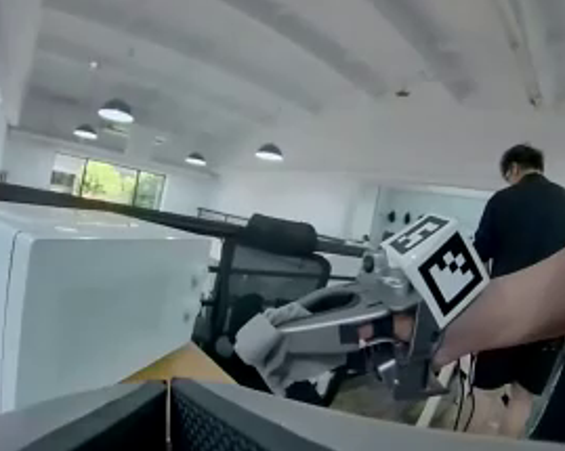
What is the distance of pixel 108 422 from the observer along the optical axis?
2.64 inches

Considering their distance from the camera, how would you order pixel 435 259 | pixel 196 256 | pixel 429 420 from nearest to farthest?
pixel 435 259 → pixel 196 256 → pixel 429 420

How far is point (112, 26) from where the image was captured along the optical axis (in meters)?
3.305

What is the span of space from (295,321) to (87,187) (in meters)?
5.161

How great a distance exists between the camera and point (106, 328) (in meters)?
0.373

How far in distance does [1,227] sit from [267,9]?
4.006 metres

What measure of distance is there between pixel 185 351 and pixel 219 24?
4.073 m

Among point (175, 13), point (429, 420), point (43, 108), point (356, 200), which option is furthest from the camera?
point (356, 200)

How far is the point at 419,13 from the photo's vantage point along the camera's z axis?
3.277 m

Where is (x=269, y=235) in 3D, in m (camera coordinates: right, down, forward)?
(-0.058, 0.051, 1.551)

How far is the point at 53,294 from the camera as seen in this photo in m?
0.273

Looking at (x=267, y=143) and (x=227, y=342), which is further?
(x=267, y=143)

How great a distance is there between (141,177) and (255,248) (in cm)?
397.3

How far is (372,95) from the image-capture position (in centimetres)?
529.3

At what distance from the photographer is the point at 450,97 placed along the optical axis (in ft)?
16.544

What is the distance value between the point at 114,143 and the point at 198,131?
4.938 ft

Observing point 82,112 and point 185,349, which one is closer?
point 185,349

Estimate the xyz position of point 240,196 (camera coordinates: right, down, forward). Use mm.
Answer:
(-727, -523, 5632)

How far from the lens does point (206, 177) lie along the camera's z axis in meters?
5.407

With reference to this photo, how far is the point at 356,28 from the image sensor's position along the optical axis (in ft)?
12.083

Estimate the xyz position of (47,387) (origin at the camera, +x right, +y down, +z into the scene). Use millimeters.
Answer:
(-260, 199, 278)

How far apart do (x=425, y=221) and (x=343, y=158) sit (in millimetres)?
5506

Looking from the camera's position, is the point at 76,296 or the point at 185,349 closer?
the point at 76,296
